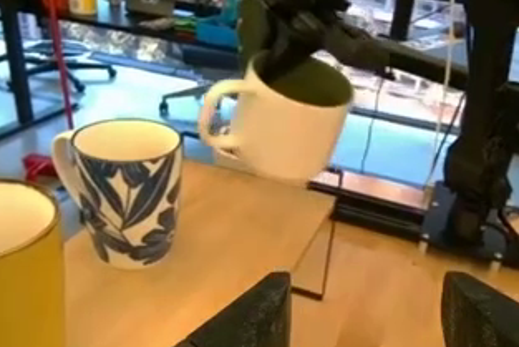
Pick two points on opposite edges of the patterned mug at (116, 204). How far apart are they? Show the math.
Physical size: about 12.5 cm
Endpoints: (116, 120), (116, 266)
Size in the image = 266 - 120 = 146 px
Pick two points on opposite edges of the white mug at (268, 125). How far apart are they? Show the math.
Physical size: about 9.8 cm
Endpoints: (252, 168), (289, 72)
Size in the image = sqrt((289 - 252)^2 + (168 - 72)^2) = 103 px
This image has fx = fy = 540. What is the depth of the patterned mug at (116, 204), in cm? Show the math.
Distance = focal length * physical size / size in the image = 540 * 12.5 / 146 = 46.2 cm
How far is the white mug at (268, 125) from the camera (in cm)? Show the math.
Distance = focal length * physical size / size in the image = 540 * 9.8 / 103 = 51.4 cm
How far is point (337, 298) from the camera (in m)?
0.692
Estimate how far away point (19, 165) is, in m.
2.568
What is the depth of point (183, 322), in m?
0.414
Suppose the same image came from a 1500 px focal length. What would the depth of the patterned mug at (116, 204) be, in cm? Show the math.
Distance = focal length * physical size / size in the image = 1500 * 12.5 / 146 = 128.4 cm
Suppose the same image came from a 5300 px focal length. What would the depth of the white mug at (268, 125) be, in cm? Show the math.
Distance = focal length * physical size / size in the image = 5300 * 9.8 / 103 = 504.3 cm
